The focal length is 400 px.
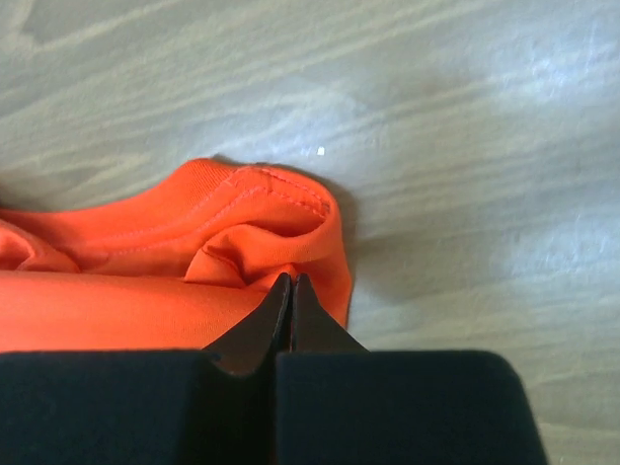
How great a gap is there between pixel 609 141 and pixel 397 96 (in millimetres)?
71

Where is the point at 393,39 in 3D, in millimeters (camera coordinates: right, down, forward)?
(30, -69, 140)

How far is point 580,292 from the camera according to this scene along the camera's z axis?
0.14 metres

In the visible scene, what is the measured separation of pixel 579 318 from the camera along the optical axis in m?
0.15

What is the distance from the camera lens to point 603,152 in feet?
0.43

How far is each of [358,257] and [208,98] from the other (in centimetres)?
9.2

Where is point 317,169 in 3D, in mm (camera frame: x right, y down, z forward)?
(3, -25, 161)

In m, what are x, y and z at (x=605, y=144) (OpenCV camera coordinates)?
(0.097, -0.029, 0.129)

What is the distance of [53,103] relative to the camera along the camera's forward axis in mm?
193

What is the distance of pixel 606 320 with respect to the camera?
0.14m

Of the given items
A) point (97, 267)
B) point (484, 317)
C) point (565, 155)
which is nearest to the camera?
point (565, 155)

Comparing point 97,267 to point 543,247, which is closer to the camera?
point 543,247

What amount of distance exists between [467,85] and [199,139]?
0.361 ft

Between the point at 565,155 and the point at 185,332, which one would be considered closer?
the point at 565,155

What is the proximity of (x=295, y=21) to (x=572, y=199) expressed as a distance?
0.12 meters

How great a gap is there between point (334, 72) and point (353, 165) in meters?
0.04

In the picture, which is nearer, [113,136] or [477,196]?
[477,196]

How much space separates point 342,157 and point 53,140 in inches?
5.91

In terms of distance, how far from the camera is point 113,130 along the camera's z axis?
0.19m

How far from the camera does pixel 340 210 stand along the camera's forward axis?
163mm

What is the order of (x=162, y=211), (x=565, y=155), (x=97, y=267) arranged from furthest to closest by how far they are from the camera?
(x=97, y=267) > (x=162, y=211) > (x=565, y=155)

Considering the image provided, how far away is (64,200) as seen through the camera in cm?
20.7

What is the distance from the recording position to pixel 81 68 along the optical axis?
18.2 centimetres
